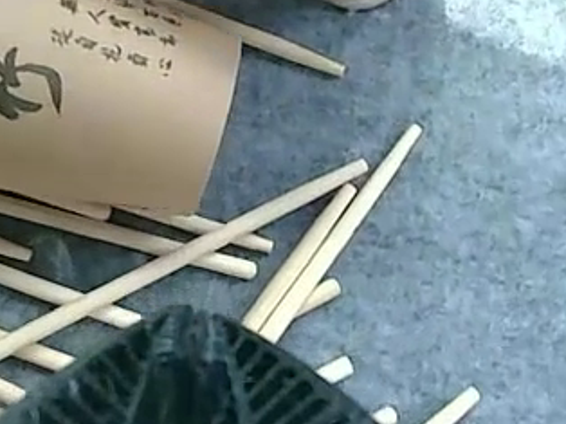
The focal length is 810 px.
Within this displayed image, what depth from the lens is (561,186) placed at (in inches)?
10.31

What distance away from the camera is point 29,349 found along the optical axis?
232 mm

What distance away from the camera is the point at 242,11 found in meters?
0.267

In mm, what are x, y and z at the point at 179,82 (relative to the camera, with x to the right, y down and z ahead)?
(-26, -32, 200)

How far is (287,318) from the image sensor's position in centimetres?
23.8

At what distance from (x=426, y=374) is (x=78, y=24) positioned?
0.141m

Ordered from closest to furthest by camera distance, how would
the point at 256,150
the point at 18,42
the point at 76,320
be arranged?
the point at 18,42
the point at 76,320
the point at 256,150

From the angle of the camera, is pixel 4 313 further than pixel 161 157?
Yes

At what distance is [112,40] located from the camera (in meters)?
0.196

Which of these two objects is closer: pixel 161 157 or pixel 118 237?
pixel 161 157

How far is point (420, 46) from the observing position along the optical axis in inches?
10.62

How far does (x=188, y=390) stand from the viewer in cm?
11.5

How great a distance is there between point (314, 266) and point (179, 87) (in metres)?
0.072

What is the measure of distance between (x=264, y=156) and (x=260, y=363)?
14.7 cm

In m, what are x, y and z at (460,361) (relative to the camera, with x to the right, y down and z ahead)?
(0.053, 0.044, 0.247)

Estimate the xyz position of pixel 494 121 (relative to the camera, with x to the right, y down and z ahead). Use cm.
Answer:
(6.8, -2.9, 26.5)

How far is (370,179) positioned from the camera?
0.253 metres

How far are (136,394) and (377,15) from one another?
0.195 m

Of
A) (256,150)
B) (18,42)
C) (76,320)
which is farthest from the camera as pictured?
(256,150)

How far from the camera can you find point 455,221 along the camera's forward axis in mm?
256

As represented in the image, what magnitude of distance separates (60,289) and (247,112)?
8.0 centimetres

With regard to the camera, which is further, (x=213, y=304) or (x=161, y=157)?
(x=213, y=304)

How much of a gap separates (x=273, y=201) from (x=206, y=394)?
0.447ft
